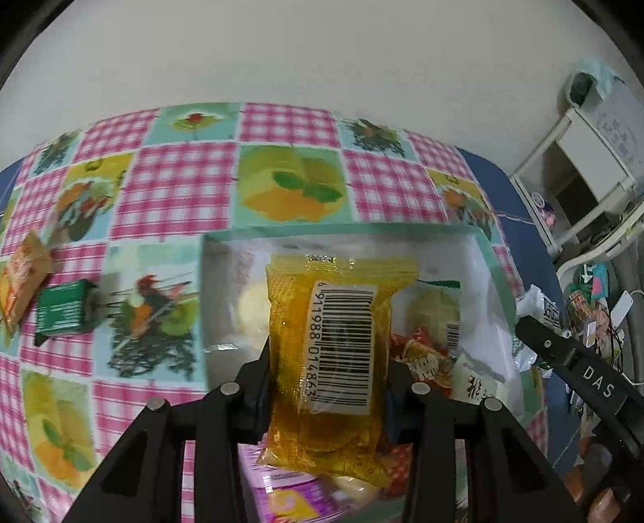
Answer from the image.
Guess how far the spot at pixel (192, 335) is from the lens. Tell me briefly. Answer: 16.2 cm, roughly.
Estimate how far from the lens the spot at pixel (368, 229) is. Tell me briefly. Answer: Estimated at 21.4 cm.
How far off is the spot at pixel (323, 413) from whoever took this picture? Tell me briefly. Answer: About 7.6 cm.
